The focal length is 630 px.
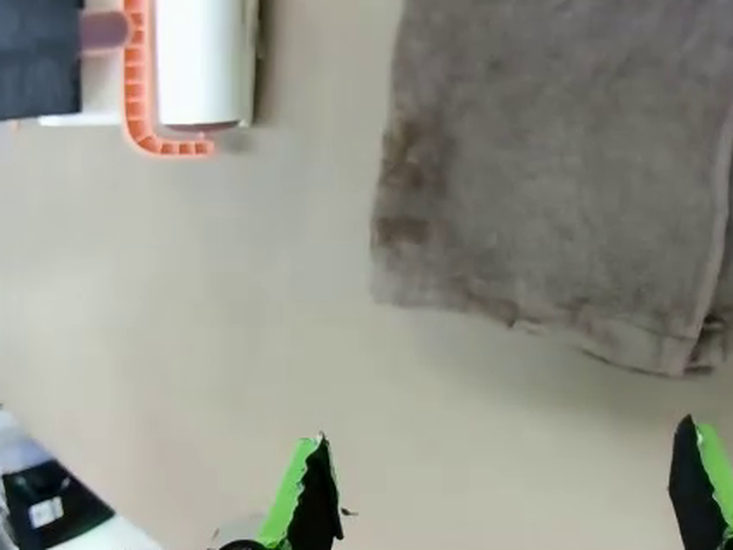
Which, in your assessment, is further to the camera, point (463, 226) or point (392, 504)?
point (392, 504)

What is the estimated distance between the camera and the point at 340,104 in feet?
0.983

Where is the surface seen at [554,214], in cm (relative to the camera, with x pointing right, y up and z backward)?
(6.9, 2.2, -22.2)

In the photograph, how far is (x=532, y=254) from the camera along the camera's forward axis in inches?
8.95

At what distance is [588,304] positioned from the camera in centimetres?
21.7

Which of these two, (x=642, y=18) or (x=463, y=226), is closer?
(x=642, y=18)

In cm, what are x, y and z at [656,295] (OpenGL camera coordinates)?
(10.1, -0.8, -20.5)

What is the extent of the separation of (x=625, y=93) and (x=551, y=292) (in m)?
0.077

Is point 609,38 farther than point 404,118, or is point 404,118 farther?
point 404,118

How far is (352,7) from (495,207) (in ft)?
0.426

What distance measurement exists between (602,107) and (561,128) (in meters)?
0.017

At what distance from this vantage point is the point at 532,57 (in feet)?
0.733

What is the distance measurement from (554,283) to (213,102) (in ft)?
0.600

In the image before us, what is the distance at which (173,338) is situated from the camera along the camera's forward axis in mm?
408

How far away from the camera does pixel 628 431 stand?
0.238 metres

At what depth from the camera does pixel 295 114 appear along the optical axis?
12.48 inches

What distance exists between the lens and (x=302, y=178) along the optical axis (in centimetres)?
32.0

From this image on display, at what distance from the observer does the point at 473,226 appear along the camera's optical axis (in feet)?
0.787

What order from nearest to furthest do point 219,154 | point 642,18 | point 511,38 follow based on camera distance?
1. point 642,18
2. point 511,38
3. point 219,154

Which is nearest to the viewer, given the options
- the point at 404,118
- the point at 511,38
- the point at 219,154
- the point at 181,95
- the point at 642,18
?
the point at 642,18

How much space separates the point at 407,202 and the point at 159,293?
227 mm

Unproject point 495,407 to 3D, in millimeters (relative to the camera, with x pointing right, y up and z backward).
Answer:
(58, -60, -274)

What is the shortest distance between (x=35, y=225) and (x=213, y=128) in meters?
0.311
